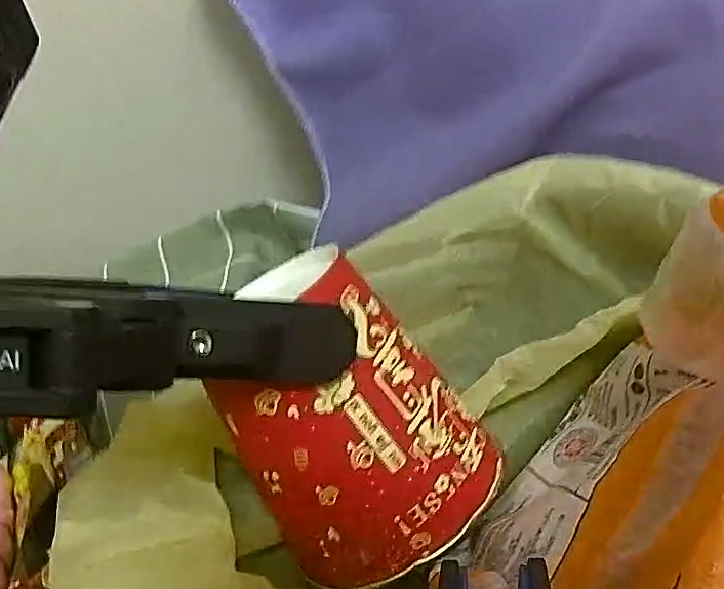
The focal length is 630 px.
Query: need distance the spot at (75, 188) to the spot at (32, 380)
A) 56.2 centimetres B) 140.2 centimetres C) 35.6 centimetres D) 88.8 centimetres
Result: C
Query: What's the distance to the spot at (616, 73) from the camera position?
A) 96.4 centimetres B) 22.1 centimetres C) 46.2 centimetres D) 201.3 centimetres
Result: B
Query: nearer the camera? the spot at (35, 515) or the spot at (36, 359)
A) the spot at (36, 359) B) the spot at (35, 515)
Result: A
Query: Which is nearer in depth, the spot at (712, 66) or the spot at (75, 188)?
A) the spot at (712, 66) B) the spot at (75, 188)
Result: A
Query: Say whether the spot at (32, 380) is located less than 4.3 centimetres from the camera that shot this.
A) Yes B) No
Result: B
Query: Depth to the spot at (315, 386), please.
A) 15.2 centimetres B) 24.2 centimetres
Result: A
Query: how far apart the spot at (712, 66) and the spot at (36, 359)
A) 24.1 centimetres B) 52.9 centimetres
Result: A
